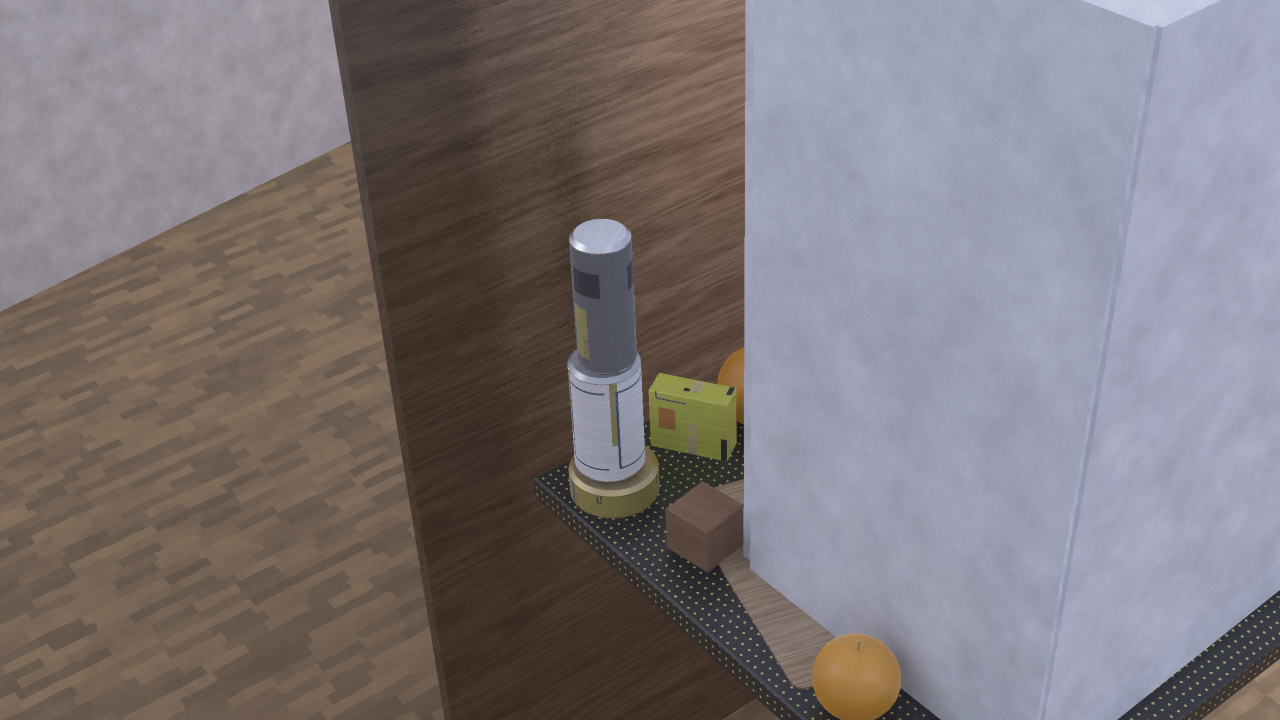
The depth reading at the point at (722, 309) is 2.00 meters.
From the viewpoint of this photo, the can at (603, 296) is 1.37 meters away.
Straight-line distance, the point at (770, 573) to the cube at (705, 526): 0.07 meters.
